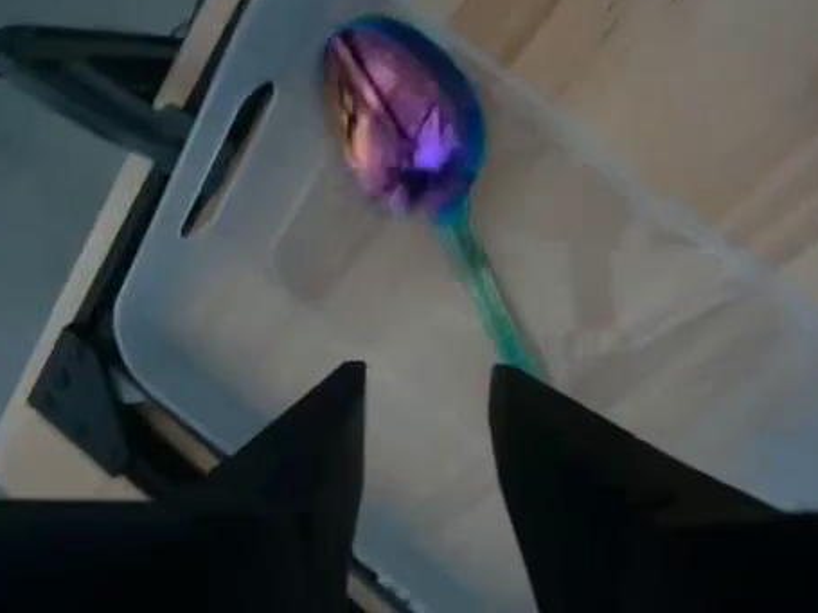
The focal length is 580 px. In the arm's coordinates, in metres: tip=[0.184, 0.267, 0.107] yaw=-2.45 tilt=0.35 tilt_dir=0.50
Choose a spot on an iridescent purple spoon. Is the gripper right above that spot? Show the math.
Iridescent purple spoon: at (400, 90)
Spot straight below the gripper: (521, 262)
Offset right in the image ~ -0.034 m
Offset up in the image ~ 0.059 m
Image right, in the arm's axes = (cos(yaw), sin(yaw)) = (cos(-2.45), sin(-2.45)) = (-0.770, -0.638)
Image up, in the arm's axes = (-sin(yaw), cos(yaw)) = (0.638, -0.770)
Move = offset right * image right + offset up * image up = -0.034 * (-0.770, -0.638) + 0.059 * (0.638, -0.770) = (0.064, -0.024) m
Goal = tip + move = (0.184, 0.267) + (0.064, -0.024) = (0.248, 0.243) m
Length of the move = sqrt(0.064**2 + (-0.024)**2) = 0.068 m
Lined up (within 0.02 m)? 0.068 >= 0.02, so no
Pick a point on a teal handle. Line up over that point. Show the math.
Teal handle: at (455, 232)
Spot straight below the gripper: (521, 262)
Offset right in the image ~ -0.024 m
Offset up in the image ~ 0.010 m
Image right, in the arm's axes = (cos(yaw), sin(yaw)) = (cos(-2.45), sin(-2.45)) = (-0.770, -0.638)
Image up, in the arm's axes = (-sin(yaw), cos(yaw)) = (0.638, -0.770)
Move = offset right * image right + offset up * image up = -0.024 * (-0.770, -0.638) + 0.010 * (0.638, -0.770) = (0.025, 0.008) m
Goal = tip + move = (0.184, 0.267) + (0.025, 0.008) = (0.209, 0.275) m
Length of the move = sqrt(0.025**2 + 0.008**2) = 0.026 m
Lined up before the move (within 0.02 m)? 0.026 >= 0.02, so no
